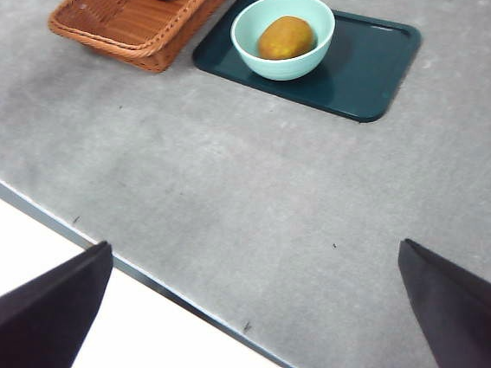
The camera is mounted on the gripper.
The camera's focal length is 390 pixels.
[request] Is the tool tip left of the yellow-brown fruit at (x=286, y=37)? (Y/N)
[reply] Y
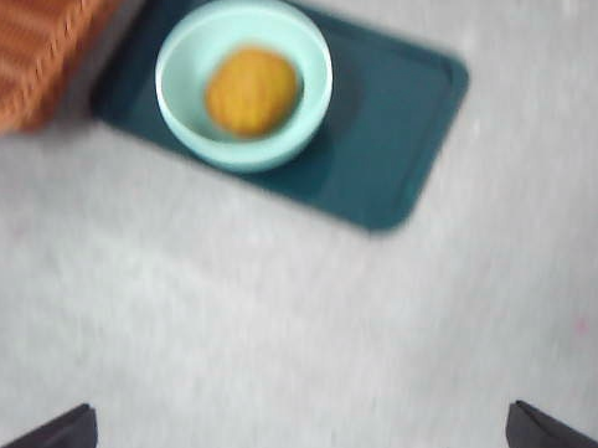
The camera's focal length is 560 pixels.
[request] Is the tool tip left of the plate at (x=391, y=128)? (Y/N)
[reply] Y
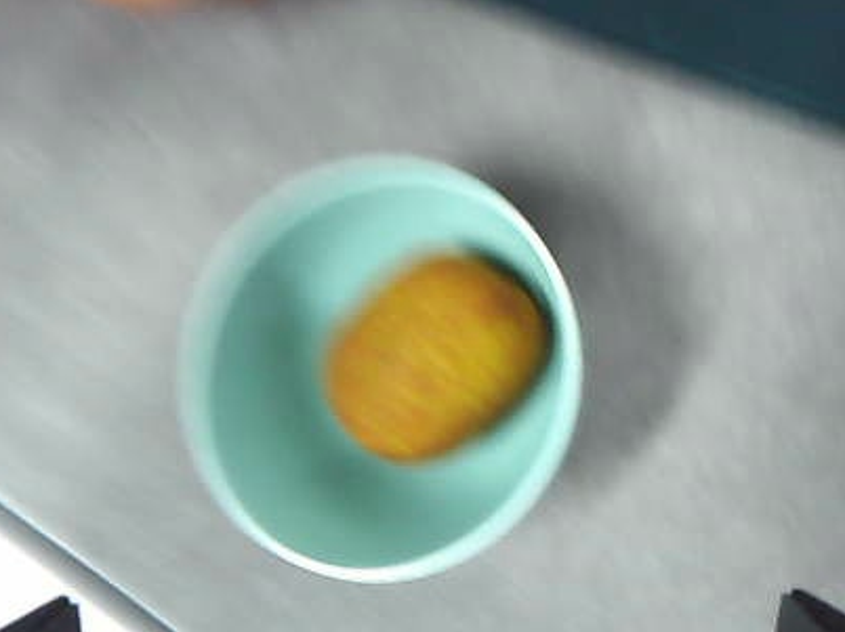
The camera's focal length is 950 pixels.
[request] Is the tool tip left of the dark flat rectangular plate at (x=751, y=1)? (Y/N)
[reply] Y
